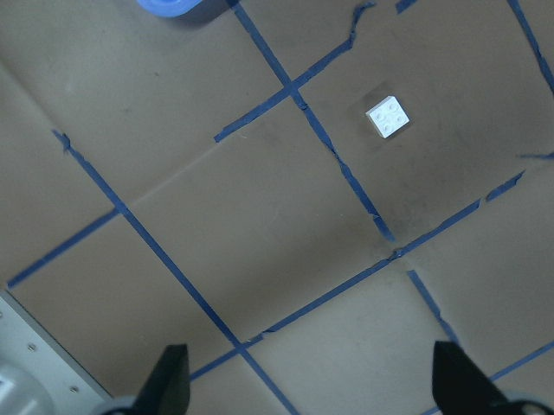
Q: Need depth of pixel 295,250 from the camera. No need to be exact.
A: approx. 19 inches
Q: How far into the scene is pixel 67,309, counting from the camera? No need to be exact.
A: approx. 20 inches
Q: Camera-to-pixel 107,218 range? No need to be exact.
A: approx. 19 inches
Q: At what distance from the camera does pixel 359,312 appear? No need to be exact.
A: approx. 20 inches
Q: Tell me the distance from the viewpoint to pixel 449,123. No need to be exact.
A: approx. 18 inches
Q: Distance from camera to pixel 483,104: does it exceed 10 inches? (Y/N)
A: Y
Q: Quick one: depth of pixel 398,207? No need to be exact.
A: approx. 19 inches
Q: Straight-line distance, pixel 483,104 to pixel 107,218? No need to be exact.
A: approx. 18 inches
